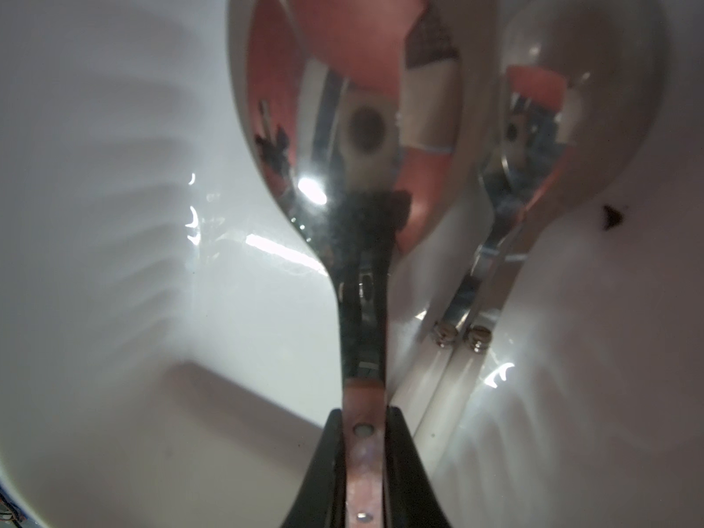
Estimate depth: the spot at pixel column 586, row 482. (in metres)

0.080

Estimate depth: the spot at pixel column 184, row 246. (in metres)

0.117

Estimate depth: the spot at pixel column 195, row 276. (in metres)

0.128

